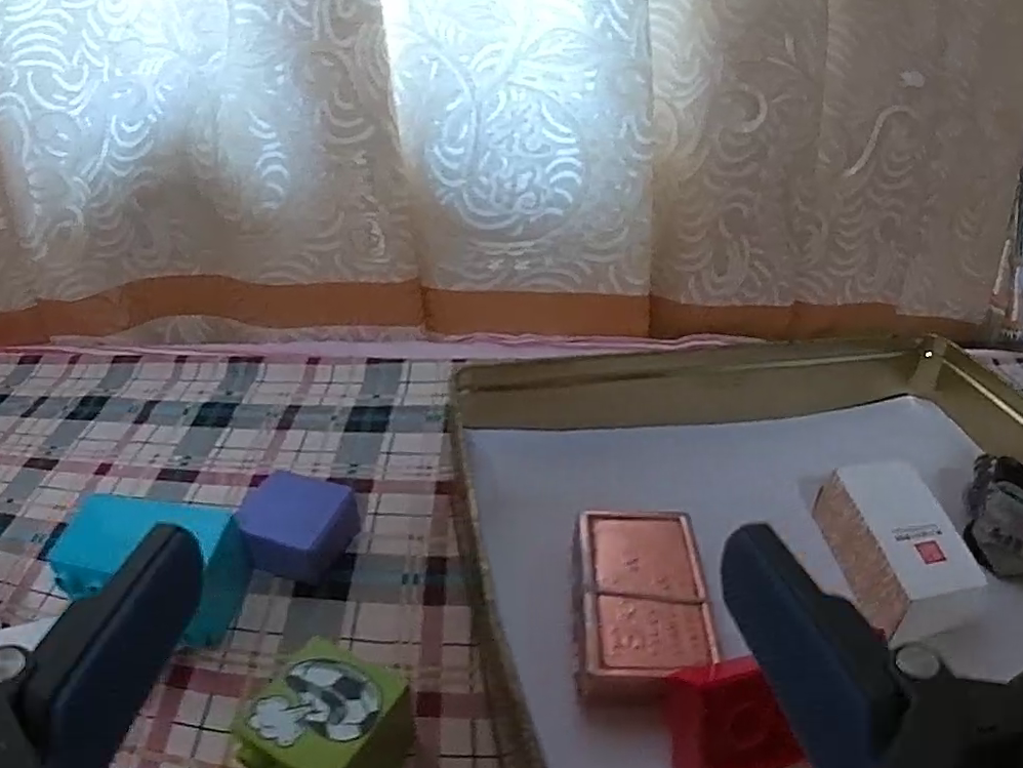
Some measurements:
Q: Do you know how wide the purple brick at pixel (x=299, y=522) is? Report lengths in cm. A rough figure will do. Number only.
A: 4
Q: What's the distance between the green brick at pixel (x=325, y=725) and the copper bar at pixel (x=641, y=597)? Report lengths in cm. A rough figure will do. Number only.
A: 10
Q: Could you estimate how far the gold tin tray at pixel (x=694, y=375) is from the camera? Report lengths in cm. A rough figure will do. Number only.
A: 28
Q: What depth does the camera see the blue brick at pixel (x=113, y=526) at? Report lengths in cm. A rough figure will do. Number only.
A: 19
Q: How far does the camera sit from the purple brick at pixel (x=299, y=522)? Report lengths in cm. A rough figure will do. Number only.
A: 22
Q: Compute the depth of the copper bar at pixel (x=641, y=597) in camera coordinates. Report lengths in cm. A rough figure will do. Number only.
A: 18
